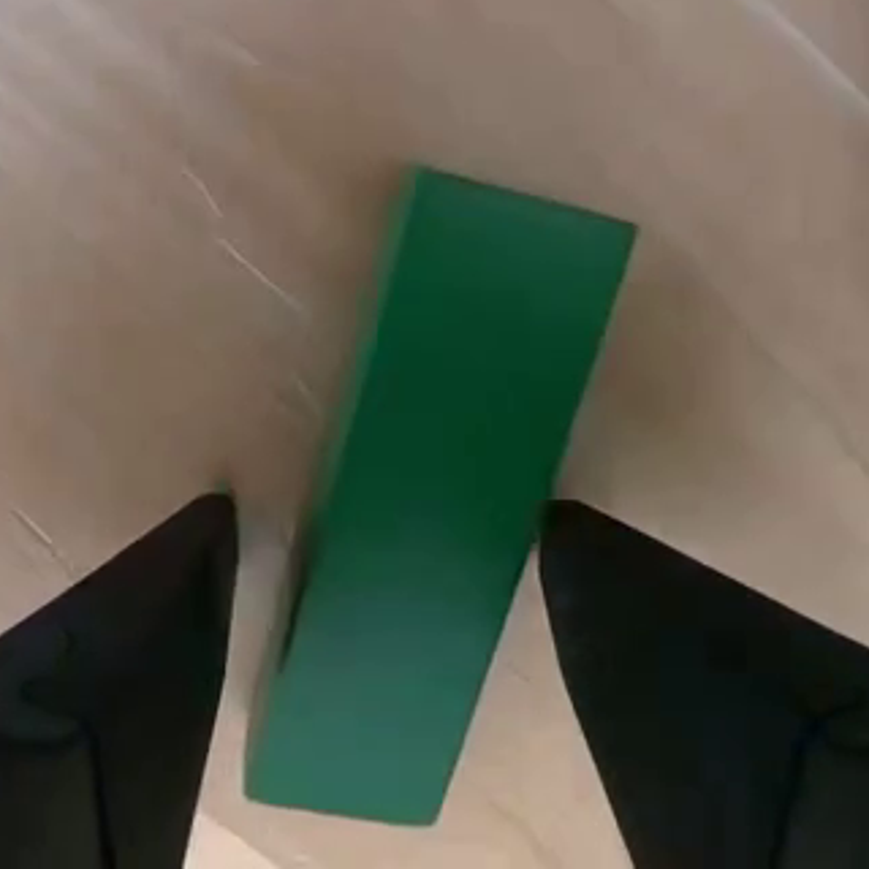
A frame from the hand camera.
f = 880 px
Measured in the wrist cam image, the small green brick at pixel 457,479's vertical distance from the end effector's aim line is 1.3 centimeters up.
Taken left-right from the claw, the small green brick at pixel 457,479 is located 0.5 centimeters to the right.
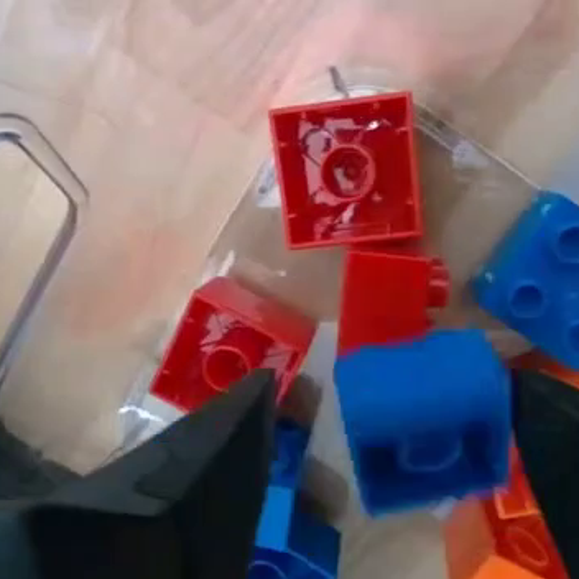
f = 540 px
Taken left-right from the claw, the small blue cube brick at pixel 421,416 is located 0.5 centimeters to the right.
